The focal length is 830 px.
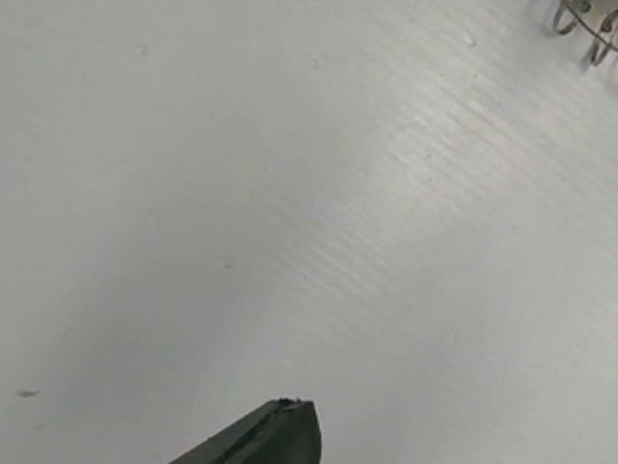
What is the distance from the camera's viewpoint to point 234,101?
32.8 cm

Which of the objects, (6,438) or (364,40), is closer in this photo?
(364,40)

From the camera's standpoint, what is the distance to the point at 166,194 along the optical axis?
1.092 ft

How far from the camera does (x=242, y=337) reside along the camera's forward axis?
335 millimetres

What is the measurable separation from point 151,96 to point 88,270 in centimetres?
7.0

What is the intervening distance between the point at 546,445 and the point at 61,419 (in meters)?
0.19

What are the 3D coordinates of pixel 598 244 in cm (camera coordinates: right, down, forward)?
(11.6, 0.4, 32.1)

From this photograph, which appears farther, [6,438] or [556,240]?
[6,438]

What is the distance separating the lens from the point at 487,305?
0.33m

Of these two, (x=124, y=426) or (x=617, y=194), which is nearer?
(x=617, y=194)

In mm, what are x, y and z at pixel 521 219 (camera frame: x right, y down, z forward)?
(84, -6, 323)

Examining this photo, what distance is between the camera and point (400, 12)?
0.32 meters

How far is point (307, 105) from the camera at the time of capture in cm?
32.6

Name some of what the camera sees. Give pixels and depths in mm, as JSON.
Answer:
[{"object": "table", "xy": [162, 139], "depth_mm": 331}]

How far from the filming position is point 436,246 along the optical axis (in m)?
0.33

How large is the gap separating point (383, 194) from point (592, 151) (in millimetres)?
85

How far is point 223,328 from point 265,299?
0.02 metres

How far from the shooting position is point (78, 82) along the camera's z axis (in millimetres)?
332
